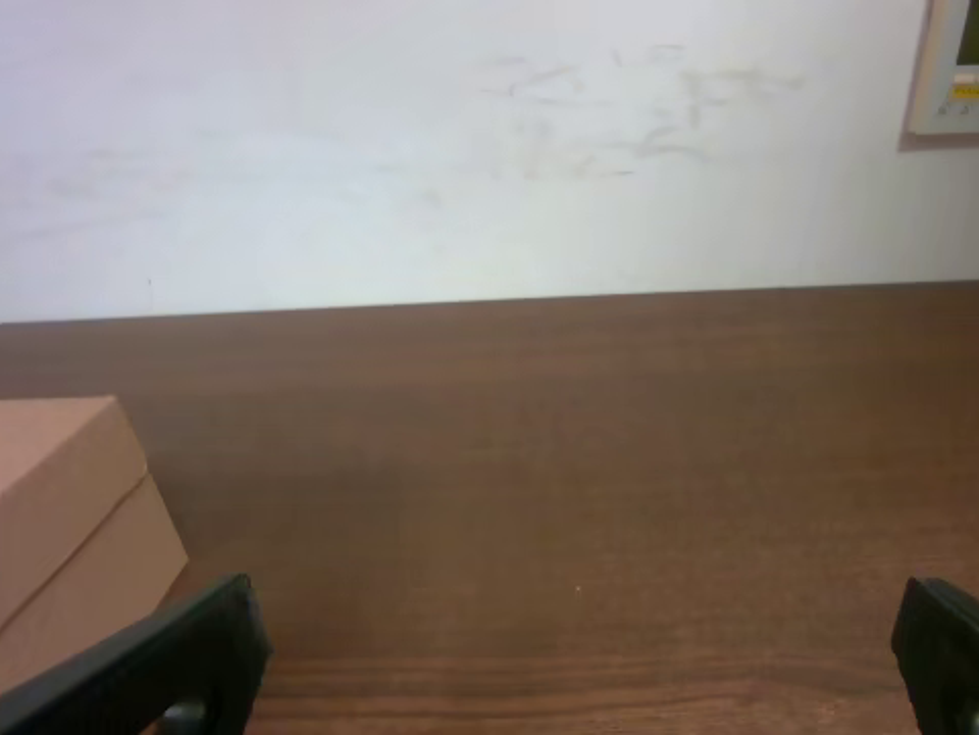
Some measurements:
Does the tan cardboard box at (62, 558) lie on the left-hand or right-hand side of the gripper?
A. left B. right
A. left
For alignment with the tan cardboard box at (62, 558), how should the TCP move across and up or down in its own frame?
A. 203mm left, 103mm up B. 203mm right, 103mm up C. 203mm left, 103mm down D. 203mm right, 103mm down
C. 203mm left, 103mm down
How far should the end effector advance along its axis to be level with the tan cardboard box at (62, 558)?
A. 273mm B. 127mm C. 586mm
B. 127mm
